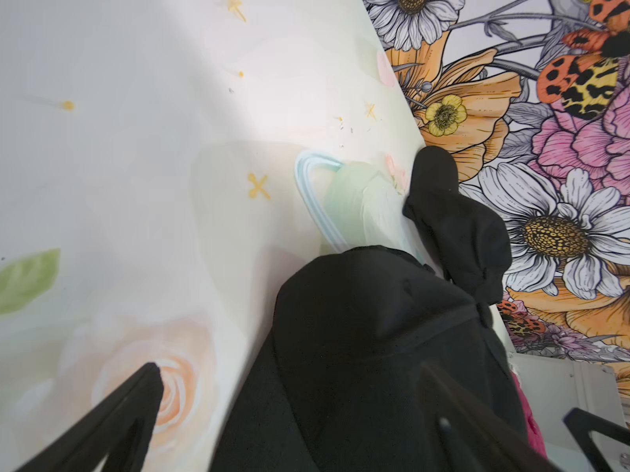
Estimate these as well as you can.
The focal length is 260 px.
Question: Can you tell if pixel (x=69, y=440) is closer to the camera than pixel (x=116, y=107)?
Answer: Yep

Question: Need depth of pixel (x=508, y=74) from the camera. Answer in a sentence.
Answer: The depth is 378 millimeters.

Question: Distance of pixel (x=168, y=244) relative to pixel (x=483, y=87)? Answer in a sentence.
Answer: That's roughly 460 millimeters.

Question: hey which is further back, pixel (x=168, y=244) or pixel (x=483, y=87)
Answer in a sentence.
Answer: Pixel (x=483, y=87) is farther.

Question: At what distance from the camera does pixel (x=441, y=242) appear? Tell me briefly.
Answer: Roughly 351 millimeters.

